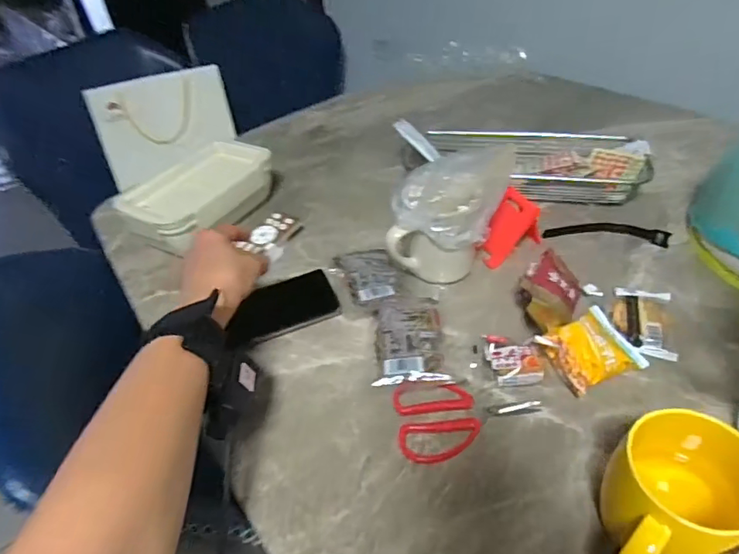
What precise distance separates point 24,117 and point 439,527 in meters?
1.100

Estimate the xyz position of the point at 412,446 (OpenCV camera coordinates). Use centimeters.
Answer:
(3.5, 14.2, 42.1)

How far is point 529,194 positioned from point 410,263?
8.70 inches

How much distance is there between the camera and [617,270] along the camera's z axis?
556mm

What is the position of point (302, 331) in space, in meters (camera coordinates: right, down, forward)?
(-0.070, 0.057, 0.529)

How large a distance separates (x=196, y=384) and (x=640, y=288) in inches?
17.48

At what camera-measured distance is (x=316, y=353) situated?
50.5 centimetres

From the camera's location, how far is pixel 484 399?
0.454 meters

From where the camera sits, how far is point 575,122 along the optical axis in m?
0.880

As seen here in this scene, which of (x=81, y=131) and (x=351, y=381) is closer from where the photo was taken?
(x=351, y=381)

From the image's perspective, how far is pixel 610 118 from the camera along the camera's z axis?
86.9 centimetres

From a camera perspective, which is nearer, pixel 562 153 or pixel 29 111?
pixel 562 153

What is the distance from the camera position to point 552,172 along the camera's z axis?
2.113ft

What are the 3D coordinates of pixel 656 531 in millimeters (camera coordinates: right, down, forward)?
(169, 150, 297)

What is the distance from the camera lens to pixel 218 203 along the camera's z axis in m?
0.610

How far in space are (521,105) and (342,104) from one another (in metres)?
0.331

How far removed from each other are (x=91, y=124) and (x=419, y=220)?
0.934 m

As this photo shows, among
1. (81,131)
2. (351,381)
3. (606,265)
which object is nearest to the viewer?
(351,381)

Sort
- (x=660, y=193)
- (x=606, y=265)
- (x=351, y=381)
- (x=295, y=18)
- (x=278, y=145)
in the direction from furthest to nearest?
(x=295, y=18) > (x=278, y=145) > (x=660, y=193) > (x=606, y=265) > (x=351, y=381)

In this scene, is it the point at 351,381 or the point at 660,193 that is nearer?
the point at 351,381

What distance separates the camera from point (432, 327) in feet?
1.605

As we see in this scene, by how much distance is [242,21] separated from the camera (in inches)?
48.66

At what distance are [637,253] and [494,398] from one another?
0.265 metres
